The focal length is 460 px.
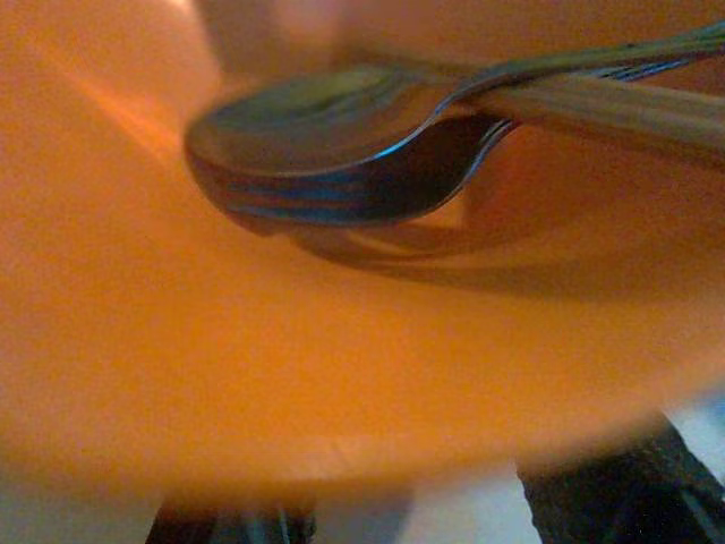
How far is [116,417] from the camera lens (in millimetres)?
74

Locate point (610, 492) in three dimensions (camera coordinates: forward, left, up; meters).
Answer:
(0.064, -0.034, -0.030)

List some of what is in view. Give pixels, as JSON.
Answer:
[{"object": "wooden utensil", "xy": [612, 108]}, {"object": "metal spoon", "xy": [327, 159]}]

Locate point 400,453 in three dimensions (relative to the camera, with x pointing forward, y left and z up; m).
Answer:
(0.069, -0.005, -0.026)

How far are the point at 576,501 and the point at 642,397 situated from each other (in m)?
0.019

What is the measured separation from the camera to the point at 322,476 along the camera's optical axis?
0.226ft

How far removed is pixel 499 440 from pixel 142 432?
5.6 cm

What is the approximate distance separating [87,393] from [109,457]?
11mm

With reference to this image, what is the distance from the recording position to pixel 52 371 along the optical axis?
0.075m

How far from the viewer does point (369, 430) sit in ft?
0.234

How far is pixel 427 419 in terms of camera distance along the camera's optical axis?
7.3cm

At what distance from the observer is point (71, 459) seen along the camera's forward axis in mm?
73

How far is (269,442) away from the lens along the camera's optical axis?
2.80 inches

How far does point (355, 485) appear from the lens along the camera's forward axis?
0.069m

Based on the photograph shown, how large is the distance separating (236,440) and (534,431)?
4.6 cm
